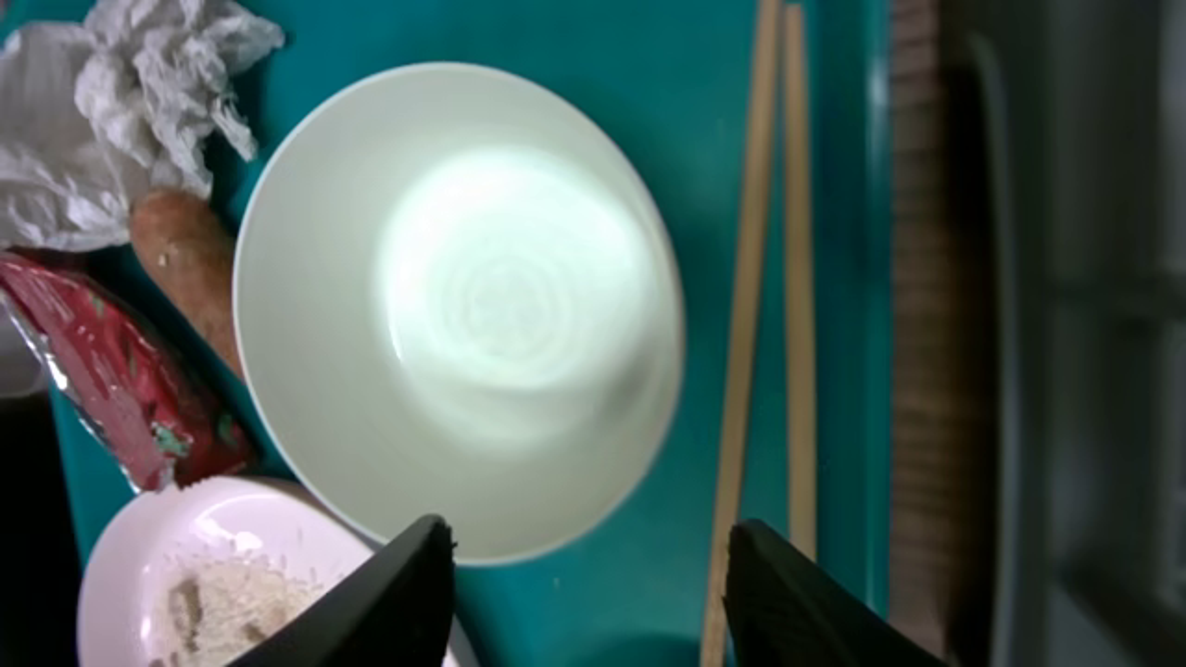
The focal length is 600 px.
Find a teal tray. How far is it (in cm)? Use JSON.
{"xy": [643, 62], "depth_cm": 16.7}
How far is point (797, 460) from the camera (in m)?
0.168
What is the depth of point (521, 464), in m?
0.178
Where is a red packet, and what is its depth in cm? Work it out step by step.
Position in the image: (154, 414)
Edges: (42, 265), (202, 476)
Apparent span = sqrt((202 - 42)^2 + (476 - 265)^2) = 265 px
Real span ≈ 9.1 cm
Distance = focal length * real span / apparent span = 600 * 9.1 / 265 = 20.6 cm
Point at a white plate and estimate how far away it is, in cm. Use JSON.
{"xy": [458, 302], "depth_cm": 18.6}
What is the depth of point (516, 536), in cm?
15.1
